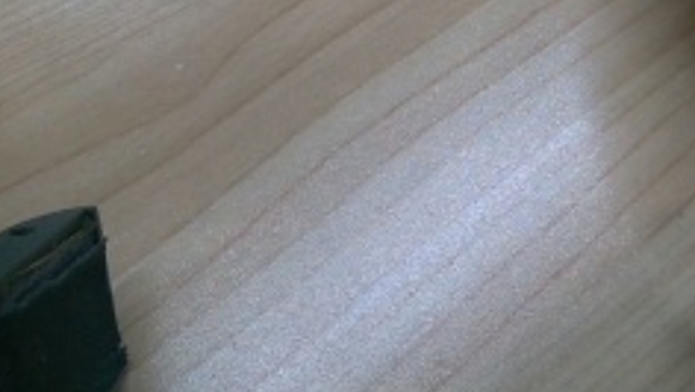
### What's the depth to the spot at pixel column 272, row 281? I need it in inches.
The camera is separated from the spot at pixel column 272, row 281 by 3.9 inches.

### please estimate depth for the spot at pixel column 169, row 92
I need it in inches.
The spot at pixel column 169, row 92 lies at roughly 4.6 inches from the camera.

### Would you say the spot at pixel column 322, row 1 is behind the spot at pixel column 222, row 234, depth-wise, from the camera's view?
yes

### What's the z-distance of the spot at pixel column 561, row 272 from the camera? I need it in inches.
Measured from the camera, the spot at pixel column 561, row 272 is 3.9 inches away.

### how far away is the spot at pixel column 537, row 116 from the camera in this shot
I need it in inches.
The camera sees the spot at pixel column 537, row 116 at a depth of 4.5 inches.

